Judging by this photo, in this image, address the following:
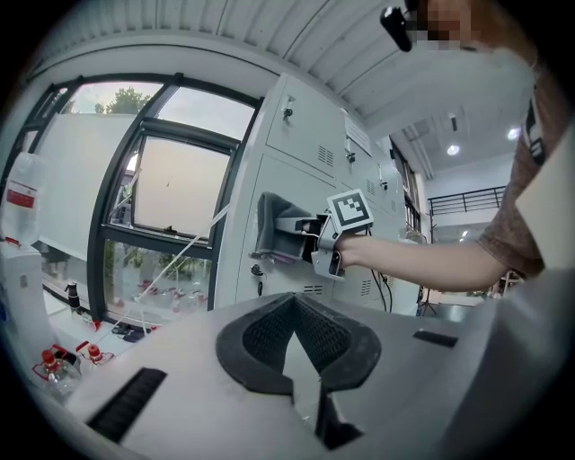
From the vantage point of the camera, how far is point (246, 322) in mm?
64

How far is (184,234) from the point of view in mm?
896

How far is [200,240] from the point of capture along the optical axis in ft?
2.71

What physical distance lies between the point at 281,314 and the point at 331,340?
0.04 metres

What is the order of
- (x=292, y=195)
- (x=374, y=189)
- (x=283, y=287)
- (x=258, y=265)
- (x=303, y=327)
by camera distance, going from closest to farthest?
(x=303, y=327), (x=258, y=265), (x=283, y=287), (x=292, y=195), (x=374, y=189)

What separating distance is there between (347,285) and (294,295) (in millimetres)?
411

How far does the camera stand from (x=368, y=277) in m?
0.51

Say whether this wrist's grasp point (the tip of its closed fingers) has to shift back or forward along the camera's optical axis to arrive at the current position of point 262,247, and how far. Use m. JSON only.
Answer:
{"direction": "forward", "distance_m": 0.159}

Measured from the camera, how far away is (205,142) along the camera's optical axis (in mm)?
875

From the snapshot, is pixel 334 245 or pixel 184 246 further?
pixel 184 246

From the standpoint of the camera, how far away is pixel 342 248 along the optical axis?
0.23 metres

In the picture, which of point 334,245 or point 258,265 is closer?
point 334,245

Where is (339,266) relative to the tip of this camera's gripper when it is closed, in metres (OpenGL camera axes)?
(0.084, -0.016, -0.127)

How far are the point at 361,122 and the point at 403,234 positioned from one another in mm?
1505

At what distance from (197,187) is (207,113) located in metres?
0.73

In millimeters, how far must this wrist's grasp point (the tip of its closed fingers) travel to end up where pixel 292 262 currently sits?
180

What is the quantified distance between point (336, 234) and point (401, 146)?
18.351 feet

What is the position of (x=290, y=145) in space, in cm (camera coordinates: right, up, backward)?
(0.4, 24.1, -35.9)

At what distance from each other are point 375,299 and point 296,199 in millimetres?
599

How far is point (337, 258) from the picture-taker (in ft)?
0.78

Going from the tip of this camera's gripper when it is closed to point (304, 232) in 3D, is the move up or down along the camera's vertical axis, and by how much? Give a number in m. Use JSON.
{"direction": "up", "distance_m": 0.047}

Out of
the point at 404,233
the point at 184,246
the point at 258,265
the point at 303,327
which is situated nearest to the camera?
the point at 303,327

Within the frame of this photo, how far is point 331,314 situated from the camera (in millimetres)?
76

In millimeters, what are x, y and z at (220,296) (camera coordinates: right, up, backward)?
(-145, -143, -252)

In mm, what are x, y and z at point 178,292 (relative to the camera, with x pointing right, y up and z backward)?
(-1086, -625, -1038)

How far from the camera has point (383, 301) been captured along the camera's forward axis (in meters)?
0.58
